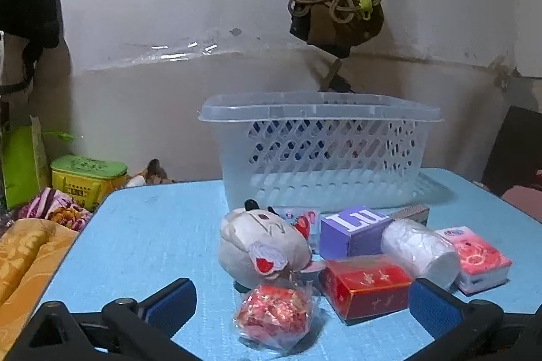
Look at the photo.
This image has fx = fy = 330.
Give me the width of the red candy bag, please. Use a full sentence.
A grasp on the red candy bag requires a jaw opening of about 0.045 metres.
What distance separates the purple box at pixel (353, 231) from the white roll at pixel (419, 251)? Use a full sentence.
The purple box at pixel (353, 231) and the white roll sit about 0.058 metres from each other.
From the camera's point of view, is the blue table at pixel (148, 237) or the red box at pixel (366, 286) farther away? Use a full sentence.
Of the red box at pixel (366, 286) and the blue table, the more remote from the camera is the blue table.
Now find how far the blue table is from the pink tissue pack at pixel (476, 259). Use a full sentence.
Measured in 3D, the distance from the pink tissue pack to the blue table is 0.322 metres.
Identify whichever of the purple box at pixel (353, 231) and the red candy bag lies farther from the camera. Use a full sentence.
Comparing the red candy bag and the purple box at pixel (353, 231), the more distant object is the purple box.
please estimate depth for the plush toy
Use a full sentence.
The camera is separated from the plush toy by 0.219 metres.
